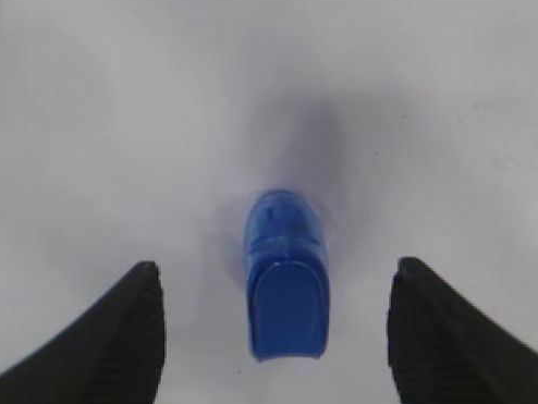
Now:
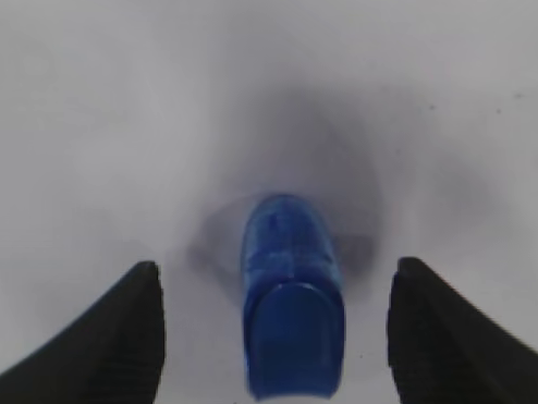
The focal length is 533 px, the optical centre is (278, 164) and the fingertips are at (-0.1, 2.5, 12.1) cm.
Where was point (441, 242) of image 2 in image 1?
[418, 228]
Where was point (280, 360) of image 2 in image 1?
[277, 326]
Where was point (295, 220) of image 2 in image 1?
[289, 211]
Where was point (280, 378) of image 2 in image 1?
[278, 341]
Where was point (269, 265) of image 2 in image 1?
[268, 248]
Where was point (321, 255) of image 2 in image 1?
[311, 239]
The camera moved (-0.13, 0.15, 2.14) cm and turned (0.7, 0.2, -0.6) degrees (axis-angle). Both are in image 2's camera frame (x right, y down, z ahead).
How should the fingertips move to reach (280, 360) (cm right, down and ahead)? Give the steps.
Same point in image 1: (277, 326)
Lens distortion: small
Corrected for the turn = (277, 326) rotated by (-0.7, -0.2, 0.6) degrees = (273, 333)
Parallax in y = 333 - 360 = -27 px
Pixels from centre = 333 - 164 = 169 px
Depth = (focal length · move down - pixels from centre · move ahead) / parallax = (533 · 0.15 - 169 · 2.14) / (-27) = (79.95 - 361.66) / (-27) = -281.71 / (-27) = 10.4 cm
Right of the camera = (x - centre x) · depth / focal length = (280 - 278) · 10.4 / 533 = 0.0 cm
Down from the camera = (y - centre y) · depth / focal length = (360 - 164) · 10.4 / 533 = 3.8 cm
From the fingertips = (right, down, depth) - fingertips = (0.0, 3.8, 10.4) - (-0.1, 2.5, 12.1) = (0.1, 1.3, -1.7) cm
Would closing now pinch that exact spot? yes
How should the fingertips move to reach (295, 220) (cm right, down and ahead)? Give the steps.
Same point in image 1: (289, 211)
Lens distortion: small
Corrected for the turn = (289, 211) rotated by (-0.7, -0.2, 0.6) degrees = (287, 218)
Parallax in x = 287 - 295 = -8 px, too small to triangulate
Estimated depth ≈ 11.2 cm
Right of the camera = (x - centre x) · depth / focal length = (295 - 278) · 11.2 / 533 = 0.4 cm
Down from the camera = (y - centre y) · depth / focal length = (220 - 164) · 11.2 / 533 = 1.2 cm
From the fingertips = (right, down, depth) - fingertips = (0.4, 1.2, 11.2) - (-0.1, 2.5, 12.1) = (0.5, -1.3, -0.9) cm
Would closing now pinch that exact spot? maybe
